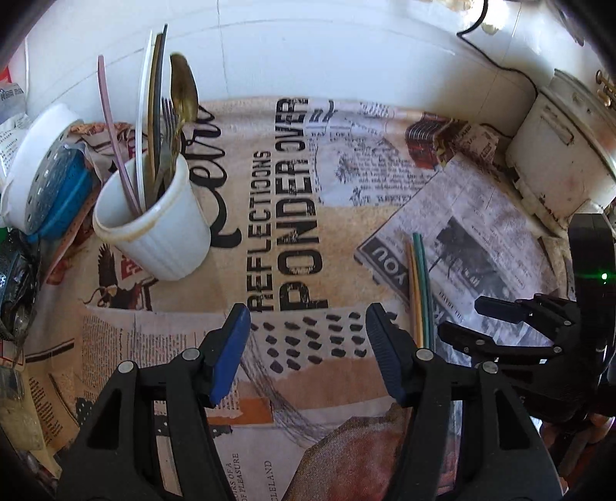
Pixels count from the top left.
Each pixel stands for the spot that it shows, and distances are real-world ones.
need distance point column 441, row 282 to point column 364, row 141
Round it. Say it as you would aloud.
twenty-three centimetres

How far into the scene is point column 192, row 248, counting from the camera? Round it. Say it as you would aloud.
nineteen centimetres

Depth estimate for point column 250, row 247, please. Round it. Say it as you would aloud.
twenty-three centimetres

